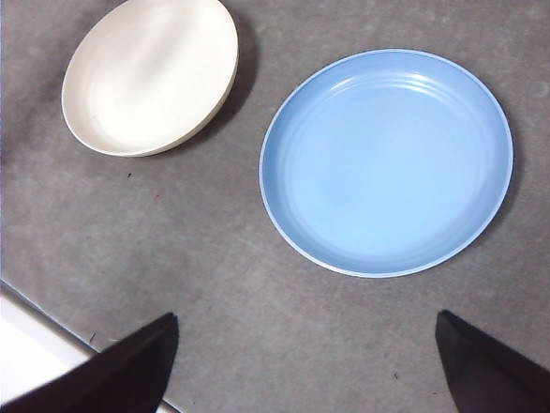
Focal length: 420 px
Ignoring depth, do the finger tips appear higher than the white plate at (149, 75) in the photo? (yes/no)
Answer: No.
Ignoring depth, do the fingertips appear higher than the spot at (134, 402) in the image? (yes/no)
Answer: Yes.
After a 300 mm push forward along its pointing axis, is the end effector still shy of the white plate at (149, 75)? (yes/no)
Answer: Yes.
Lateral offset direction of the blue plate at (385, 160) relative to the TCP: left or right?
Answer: right
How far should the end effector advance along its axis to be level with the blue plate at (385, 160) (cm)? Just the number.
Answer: 25.0
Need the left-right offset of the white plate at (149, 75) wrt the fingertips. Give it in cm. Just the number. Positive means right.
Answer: -16.6
